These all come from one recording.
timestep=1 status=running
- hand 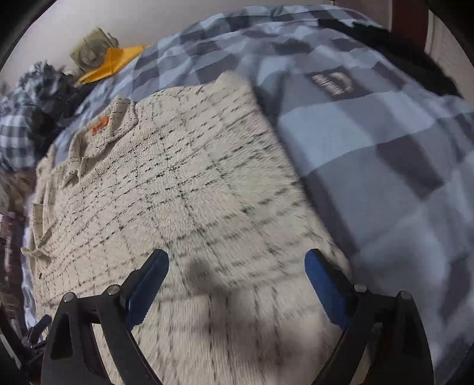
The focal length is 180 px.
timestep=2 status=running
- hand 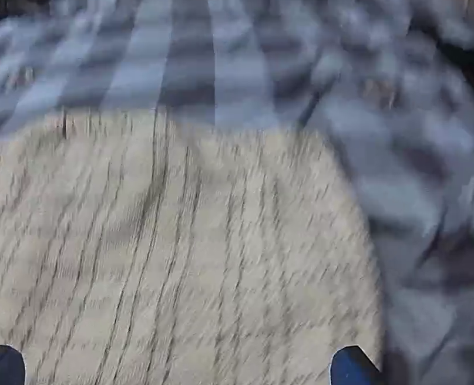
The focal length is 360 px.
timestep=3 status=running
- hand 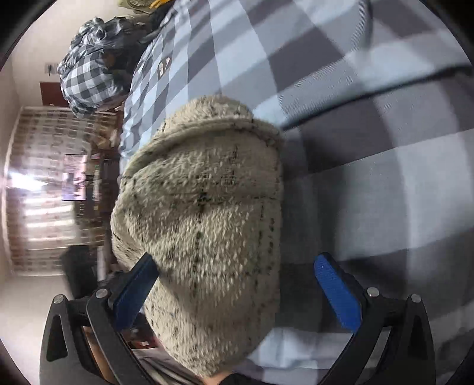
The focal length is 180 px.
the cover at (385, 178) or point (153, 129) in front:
The cover at (385, 178).
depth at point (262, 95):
15.7 cm.
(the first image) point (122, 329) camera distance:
4.4 cm.
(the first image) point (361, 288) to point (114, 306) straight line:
11.4 cm.
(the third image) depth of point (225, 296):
8.8 cm.
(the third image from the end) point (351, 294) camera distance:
6.5 cm.
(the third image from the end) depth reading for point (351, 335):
4.2 cm.
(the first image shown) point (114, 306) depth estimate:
5.5 cm.
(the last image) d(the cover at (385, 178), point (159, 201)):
14.7 cm.
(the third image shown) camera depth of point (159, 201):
9.4 cm.
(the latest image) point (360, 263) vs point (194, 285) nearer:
Point (194, 285).
